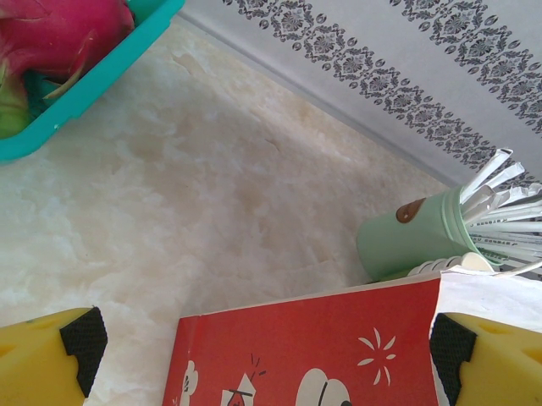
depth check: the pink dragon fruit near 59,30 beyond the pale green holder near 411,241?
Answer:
No.
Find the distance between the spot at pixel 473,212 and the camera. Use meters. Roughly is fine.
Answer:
Approximately 0.36 m.
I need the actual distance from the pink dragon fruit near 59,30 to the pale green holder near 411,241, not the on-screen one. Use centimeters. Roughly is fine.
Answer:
Somewhere around 43 cm.
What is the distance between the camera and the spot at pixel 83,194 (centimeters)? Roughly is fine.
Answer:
The camera is 31 cm from the spot at pixel 83,194.
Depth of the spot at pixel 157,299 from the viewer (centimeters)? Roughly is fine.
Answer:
Roughly 32 cm from the viewpoint.
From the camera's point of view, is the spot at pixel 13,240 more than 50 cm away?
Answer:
No.
